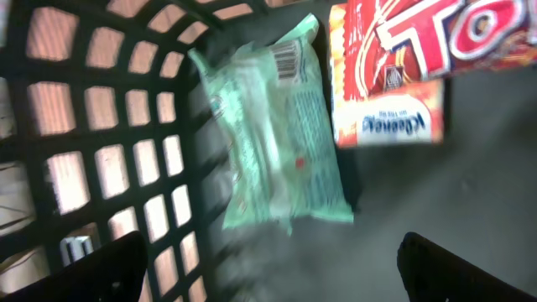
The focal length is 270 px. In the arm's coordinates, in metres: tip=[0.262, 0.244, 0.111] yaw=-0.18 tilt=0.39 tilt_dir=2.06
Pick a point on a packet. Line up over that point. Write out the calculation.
Packet: pixel (263, 89)
Spot straight below the gripper: (295, 197)
Error right in the picture ≈ -0.017 m
Error up in the picture ≈ 0.059 m
Picture right, in the arm's axes = (cos(yaw), sin(yaw)) = (cos(-0.18), sin(-0.18)) = (0.984, -0.179)
Picture up, in the arm's axes = (-sin(yaw), cos(yaw)) = (0.179, 0.984)
Move = error right × picture right + error up × picture up = -0.017 × (0.984, -0.179) + 0.059 × (0.179, 0.984) = (-0.006, 0.061) m
Target = tip + move = (0.262, 0.244) + (-0.006, 0.061) = (0.256, 0.305) m
Length of the move = √((-0.006)² + 0.061²) = 0.061 m
Already lined up (within 0.02 m)? 0.061 ≥ 0.02, so no
